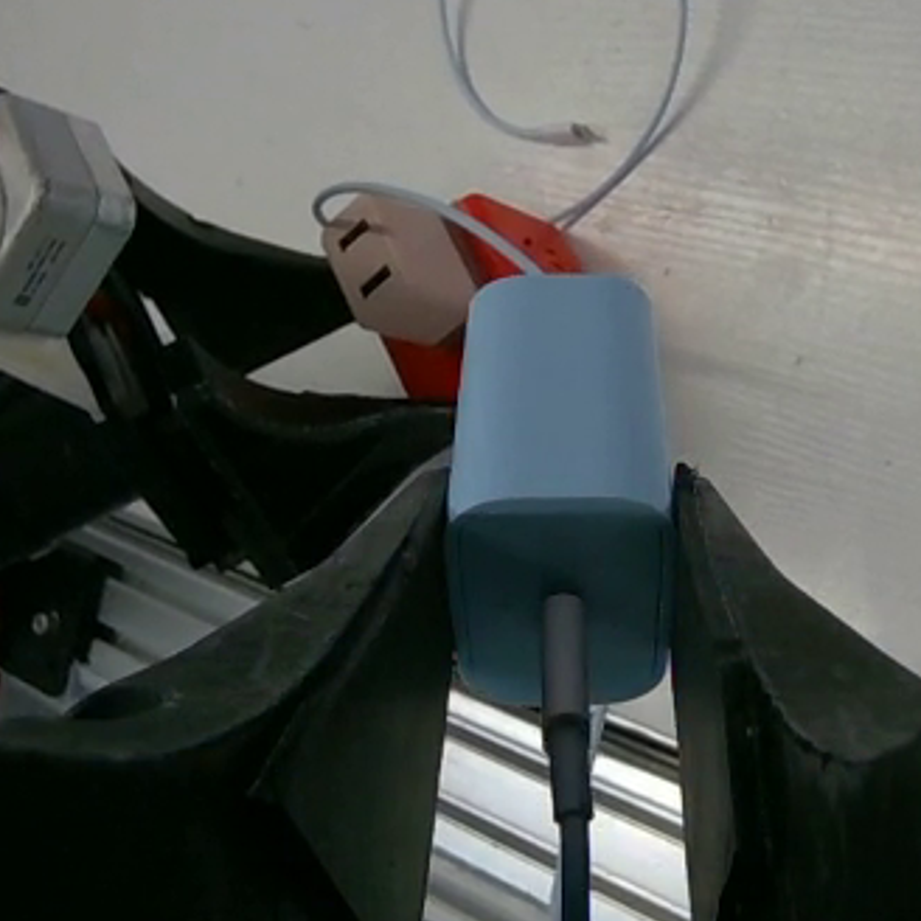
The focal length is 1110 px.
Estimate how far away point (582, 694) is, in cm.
7.8
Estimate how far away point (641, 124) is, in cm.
41.1
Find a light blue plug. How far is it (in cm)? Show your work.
Pixel: (560, 464)
Edges: (450, 489), (669, 489)
Size in the image = 669 - 450 = 219 px
True size: about 2.5 cm
Distance = focal length * true size / size in the image = 1110 * 2.5 / 219 = 12.7 cm
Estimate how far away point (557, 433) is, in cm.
13.0
